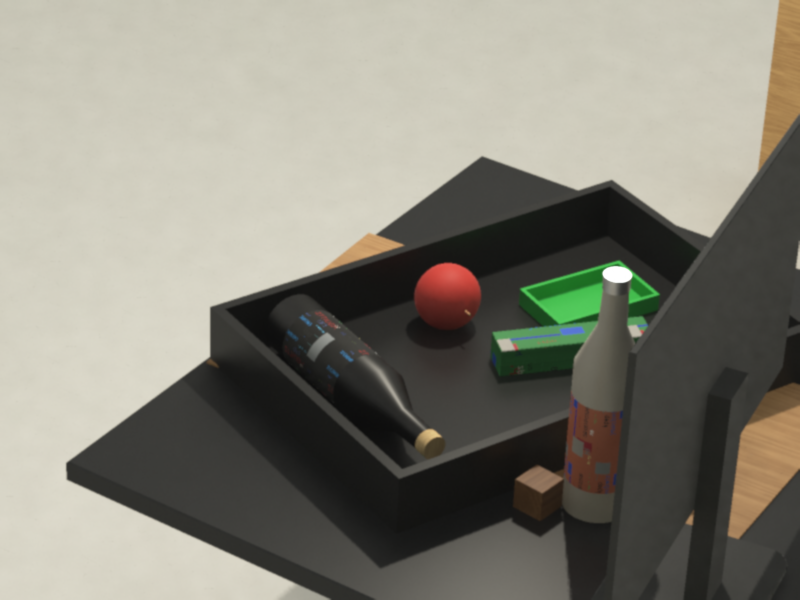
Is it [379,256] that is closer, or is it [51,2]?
[379,256]

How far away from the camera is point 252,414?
10.723 feet

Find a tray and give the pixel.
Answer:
(582,297)

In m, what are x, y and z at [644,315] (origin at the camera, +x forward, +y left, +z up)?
(3.478, -0.303, -0.019)

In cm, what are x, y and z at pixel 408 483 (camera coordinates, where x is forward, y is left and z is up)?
(305.8, -0.9, -20.0)

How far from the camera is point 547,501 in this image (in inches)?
122.49

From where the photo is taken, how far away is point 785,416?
3.31 meters

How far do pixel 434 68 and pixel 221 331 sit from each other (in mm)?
2138

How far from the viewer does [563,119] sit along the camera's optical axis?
522.8 centimetres

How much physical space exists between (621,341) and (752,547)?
27.7cm

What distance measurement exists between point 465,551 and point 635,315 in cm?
52.9

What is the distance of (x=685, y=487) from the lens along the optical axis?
286.0 centimetres

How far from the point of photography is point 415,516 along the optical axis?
3.09 metres

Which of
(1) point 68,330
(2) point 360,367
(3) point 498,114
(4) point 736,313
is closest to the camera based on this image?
(4) point 736,313

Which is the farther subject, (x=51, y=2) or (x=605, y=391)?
(x=51, y=2)

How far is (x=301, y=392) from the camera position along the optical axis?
318.4 centimetres

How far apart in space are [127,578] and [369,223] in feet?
3.50

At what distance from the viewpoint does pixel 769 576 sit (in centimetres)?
302.9
